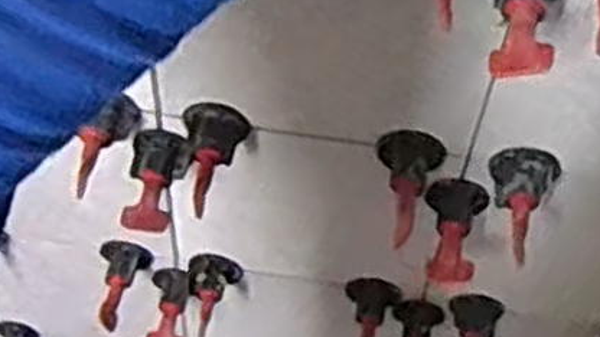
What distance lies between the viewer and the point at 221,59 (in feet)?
1.589

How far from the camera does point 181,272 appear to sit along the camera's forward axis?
2.164ft

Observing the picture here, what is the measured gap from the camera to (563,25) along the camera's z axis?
423mm

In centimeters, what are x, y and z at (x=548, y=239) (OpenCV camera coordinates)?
(13.0, 3.7, 56.4)

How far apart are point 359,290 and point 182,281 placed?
0.360 ft

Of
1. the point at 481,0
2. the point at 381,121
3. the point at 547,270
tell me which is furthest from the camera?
the point at 547,270

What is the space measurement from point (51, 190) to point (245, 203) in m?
0.451

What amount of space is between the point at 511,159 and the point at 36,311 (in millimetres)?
656

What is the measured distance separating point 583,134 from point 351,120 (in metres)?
0.105

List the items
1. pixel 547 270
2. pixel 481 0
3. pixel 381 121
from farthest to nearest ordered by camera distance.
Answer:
pixel 547 270
pixel 381 121
pixel 481 0

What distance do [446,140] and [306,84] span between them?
0.238 feet

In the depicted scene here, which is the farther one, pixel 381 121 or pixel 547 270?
pixel 547 270

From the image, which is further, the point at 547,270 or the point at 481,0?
the point at 547,270

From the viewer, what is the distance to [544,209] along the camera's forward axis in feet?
1.792

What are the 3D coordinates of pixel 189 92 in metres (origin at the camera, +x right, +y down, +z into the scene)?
(-0.051, -0.035, 0.500)

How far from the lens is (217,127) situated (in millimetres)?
509

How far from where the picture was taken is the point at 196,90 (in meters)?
0.498

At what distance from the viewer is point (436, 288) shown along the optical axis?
2.071 feet

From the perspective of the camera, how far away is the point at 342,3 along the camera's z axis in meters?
0.443

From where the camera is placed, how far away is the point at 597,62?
440 millimetres

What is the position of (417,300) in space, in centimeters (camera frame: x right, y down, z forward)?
(6.9, 7.8, 63.1)

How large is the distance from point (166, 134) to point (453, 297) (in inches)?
8.17
